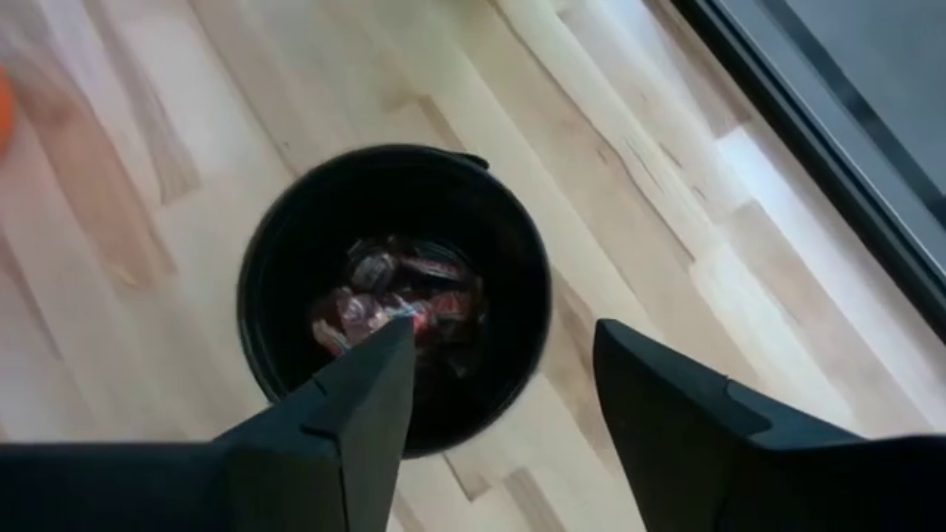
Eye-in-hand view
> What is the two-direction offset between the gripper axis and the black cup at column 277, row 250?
left 0.108 meters, down 0.023 meters
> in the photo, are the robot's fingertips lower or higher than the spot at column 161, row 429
higher
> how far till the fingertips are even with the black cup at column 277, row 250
approximately 0.130 meters
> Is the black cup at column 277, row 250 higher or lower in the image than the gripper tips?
higher
